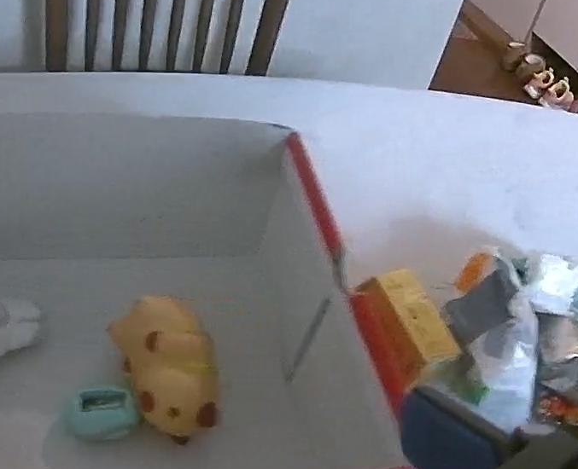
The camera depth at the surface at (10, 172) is 0.33 m.
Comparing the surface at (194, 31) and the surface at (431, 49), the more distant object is the surface at (431, 49).
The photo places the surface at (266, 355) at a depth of 0.38 m.
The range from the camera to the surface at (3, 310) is 0.32 m.
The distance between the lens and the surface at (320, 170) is 0.52 m.
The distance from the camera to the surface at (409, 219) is 0.51 m.
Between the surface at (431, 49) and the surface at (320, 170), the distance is 1.13 m.
